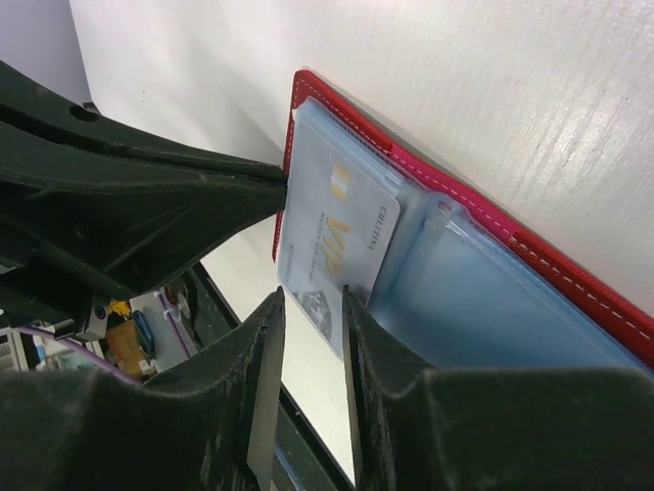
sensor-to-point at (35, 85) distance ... 137 mm
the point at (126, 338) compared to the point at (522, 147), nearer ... the point at (522, 147)
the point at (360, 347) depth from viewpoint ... 93 mm
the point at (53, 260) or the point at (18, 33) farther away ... the point at (18, 33)
